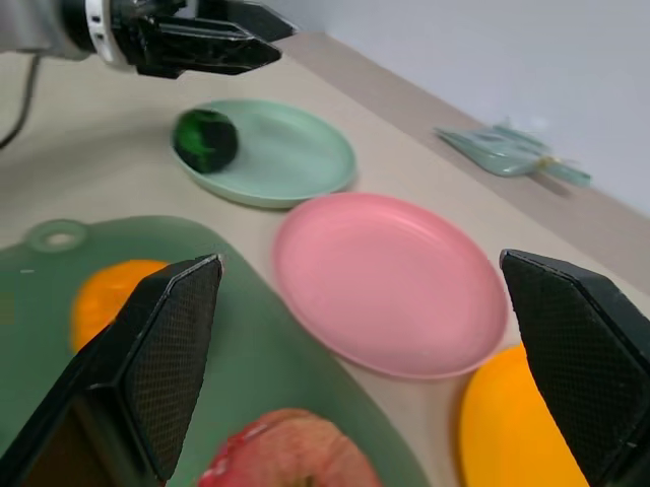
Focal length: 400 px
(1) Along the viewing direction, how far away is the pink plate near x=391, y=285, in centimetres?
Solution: 34.2
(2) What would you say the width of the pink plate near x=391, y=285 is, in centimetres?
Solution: 19.9
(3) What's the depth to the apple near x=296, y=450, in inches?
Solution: 6.7
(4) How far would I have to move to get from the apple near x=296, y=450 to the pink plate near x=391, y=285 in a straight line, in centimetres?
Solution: 19.4
